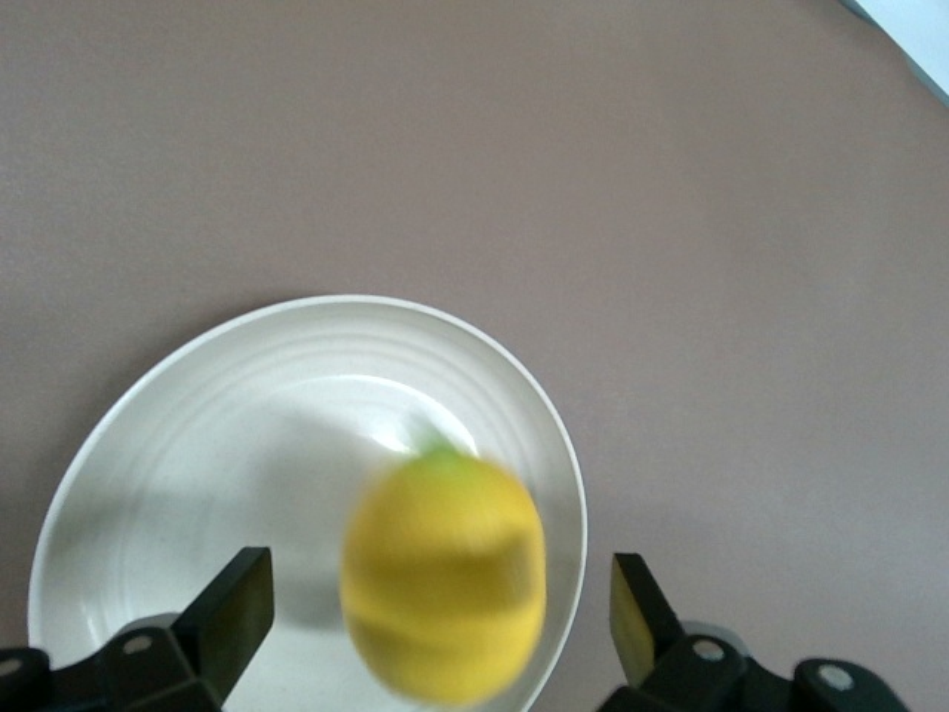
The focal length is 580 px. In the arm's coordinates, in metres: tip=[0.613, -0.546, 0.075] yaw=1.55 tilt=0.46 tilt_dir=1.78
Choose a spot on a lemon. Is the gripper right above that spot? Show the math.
Lemon: at (441, 576)
Going straight down, the gripper lands at: (435, 573)
Offset right in the picture: about 0.002 m
Offset up in the picture: about -0.001 m
Picture right, in the arm's axes = (cos(yaw), sin(yaw)) = (cos(1.55), sin(1.55)) = (0.021, 1.000)
Picture up, in the arm's axes = (-sin(yaw), cos(yaw)) = (-1.000, 0.021)
Move = offset right * picture right + offset up * picture up = 0.002 * (0.021, 1.000) + (-0.001) * (-1.000, 0.021) = (0.001, 0.002) m
Target = tip + move = (0.613, -0.546) + (0.001, 0.002) = (0.614, -0.544) m
Length of the move = sqrt(0.001^2 + 0.002^2) = 0.002 m
Lined up (within 0.02 m)? 0.002 < 0.02, so yes
